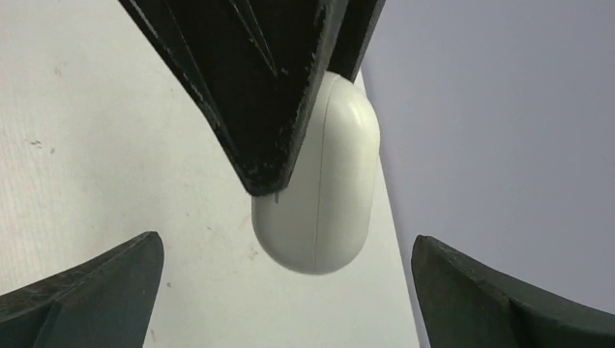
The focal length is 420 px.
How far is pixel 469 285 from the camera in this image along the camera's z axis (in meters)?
0.102

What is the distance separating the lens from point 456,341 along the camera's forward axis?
0.357 feet

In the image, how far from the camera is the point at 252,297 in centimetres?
54.3

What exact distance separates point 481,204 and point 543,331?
68.3 cm

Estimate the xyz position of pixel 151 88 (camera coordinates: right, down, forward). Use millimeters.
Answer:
(-191, -104, 511)

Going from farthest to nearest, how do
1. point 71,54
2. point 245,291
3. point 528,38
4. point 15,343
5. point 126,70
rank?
point 528,38
point 245,291
point 126,70
point 71,54
point 15,343

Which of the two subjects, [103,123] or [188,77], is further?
[103,123]

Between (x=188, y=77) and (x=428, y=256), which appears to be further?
(x=428, y=256)

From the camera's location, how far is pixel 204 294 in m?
0.495

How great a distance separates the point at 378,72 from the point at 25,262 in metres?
0.674

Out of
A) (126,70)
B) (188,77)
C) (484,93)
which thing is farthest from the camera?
(484,93)

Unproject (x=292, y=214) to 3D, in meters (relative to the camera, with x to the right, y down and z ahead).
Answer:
(-0.005, 0.012, 0.127)

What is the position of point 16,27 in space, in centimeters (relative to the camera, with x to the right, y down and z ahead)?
(-29.5, -14.9, 41.9)

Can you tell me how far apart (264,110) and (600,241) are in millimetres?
651

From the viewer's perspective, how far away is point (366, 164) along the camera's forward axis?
12.2cm

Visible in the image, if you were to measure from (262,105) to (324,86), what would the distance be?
0.060 ft

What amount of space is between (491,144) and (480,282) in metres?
0.654

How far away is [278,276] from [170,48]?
50.8 cm

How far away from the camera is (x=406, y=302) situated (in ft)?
2.584

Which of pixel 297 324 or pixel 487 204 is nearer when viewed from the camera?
pixel 297 324

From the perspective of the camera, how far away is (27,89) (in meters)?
0.412

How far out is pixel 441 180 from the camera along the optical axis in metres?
0.756

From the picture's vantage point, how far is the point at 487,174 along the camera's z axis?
0.700m
